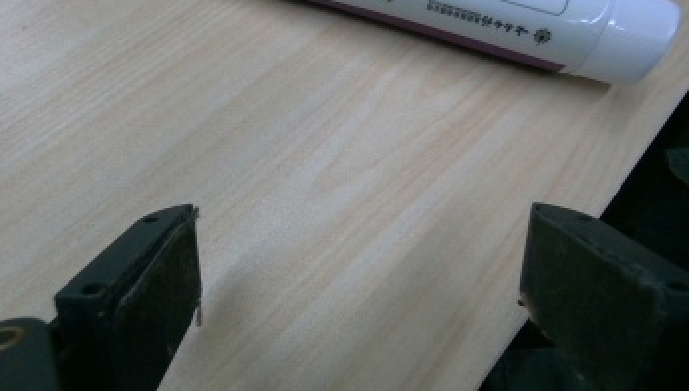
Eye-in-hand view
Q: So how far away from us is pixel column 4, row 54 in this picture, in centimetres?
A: 14.0 centimetres.
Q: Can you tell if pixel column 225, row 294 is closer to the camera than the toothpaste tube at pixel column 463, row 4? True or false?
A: True.
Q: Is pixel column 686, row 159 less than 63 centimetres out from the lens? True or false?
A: True.
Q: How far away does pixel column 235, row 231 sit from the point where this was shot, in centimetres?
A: 12.1 centimetres.
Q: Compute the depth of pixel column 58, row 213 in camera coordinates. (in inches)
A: 4.7 inches.
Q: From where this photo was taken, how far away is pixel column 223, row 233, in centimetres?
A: 12.1 centimetres.
